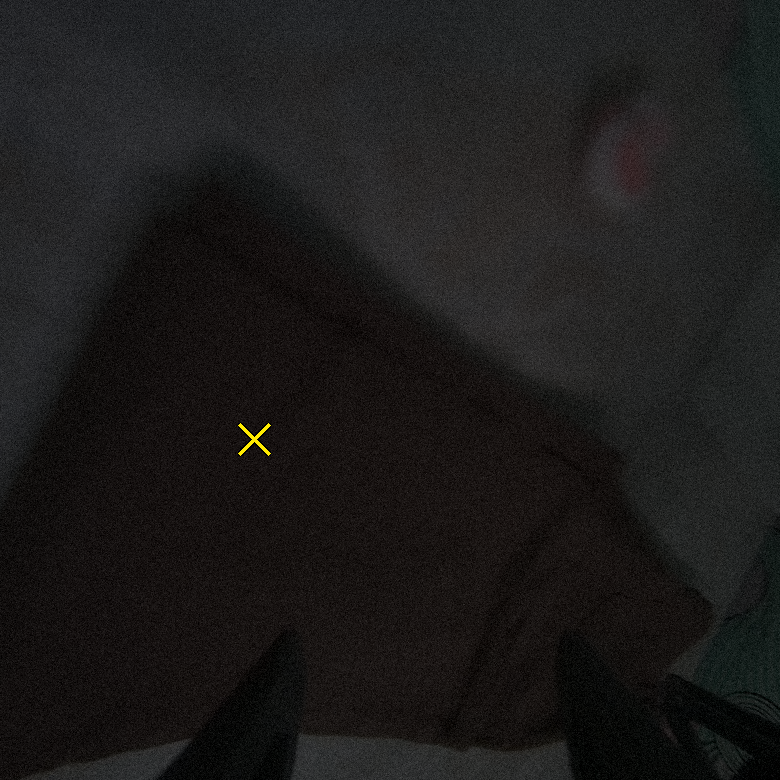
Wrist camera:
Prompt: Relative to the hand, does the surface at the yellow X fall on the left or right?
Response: Left.

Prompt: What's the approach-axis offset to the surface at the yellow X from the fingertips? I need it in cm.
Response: 12.1 centimeters.

